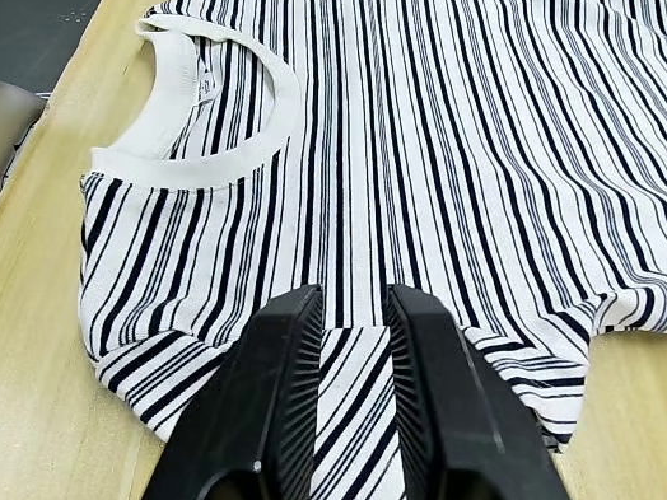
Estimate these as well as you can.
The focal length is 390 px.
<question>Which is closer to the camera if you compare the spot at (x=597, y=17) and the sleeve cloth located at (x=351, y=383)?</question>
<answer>The sleeve cloth located at (x=351, y=383)</answer>
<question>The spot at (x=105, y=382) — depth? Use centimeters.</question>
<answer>Approximately 14.5 centimeters</answer>
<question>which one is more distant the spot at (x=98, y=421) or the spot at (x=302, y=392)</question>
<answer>The spot at (x=98, y=421)</answer>
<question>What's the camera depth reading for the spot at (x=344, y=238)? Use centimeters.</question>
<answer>Approximately 17.8 centimeters</answer>
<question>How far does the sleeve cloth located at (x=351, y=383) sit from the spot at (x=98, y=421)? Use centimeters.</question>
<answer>Approximately 9.2 centimeters</answer>
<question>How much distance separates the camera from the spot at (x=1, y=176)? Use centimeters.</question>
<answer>Approximately 21.0 centimeters</answer>
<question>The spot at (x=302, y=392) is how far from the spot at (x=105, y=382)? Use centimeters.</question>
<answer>Approximately 11.2 centimeters</answer>
